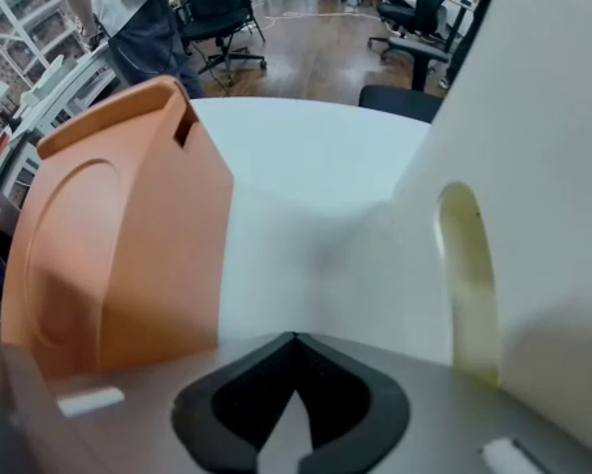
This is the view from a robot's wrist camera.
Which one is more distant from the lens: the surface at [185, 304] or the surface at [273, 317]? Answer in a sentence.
That's the surface at [273, 317].
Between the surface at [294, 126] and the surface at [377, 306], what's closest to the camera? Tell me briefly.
The surface at [377, 306], by the look of it.
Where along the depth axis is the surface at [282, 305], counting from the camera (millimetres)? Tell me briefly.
118 mm or so.
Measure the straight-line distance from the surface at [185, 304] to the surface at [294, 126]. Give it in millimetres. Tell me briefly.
Straight line: 162 mm.
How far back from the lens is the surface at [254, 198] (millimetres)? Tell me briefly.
Around 144 mm.
